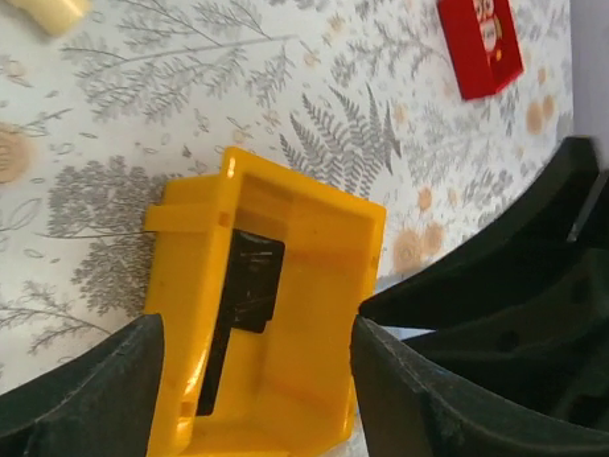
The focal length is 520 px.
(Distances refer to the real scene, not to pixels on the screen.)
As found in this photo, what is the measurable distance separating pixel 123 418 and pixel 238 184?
15.8 centimetres

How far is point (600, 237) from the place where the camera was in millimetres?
183

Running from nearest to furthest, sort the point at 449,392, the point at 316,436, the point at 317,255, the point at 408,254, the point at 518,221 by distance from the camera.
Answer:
the point at 449,392, the point at 518,221, the point at 316,436, the point at 317,255, the point at 408,254

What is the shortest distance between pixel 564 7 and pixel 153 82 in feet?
1.930

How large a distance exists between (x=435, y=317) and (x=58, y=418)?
0.661 ft

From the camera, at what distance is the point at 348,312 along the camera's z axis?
1.027ft

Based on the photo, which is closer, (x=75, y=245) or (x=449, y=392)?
(x=449, y=392)

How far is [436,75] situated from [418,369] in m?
0.439

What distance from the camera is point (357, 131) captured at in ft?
1.379

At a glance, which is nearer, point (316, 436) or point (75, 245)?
point (75, 245)

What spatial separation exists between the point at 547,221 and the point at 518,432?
0.478ft

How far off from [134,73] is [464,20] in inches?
12.72

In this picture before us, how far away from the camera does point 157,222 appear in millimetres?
280

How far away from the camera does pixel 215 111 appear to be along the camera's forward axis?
1.081 ft

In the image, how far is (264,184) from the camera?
0.858 ft

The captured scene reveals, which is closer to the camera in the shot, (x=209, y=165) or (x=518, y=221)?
(x=518, y=221)

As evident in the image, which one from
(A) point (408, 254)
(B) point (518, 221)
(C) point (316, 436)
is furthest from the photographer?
(A) point (408, 254)

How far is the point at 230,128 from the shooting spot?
337mm

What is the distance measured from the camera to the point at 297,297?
345mm

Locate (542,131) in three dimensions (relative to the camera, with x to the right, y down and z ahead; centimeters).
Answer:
(28.1, -11.4, 64.5)

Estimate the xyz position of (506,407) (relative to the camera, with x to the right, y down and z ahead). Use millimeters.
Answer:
(33, 29, 85)

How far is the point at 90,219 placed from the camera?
0.273 m

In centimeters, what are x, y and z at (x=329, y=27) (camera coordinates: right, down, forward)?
(1.8, -15.0, 39.9)
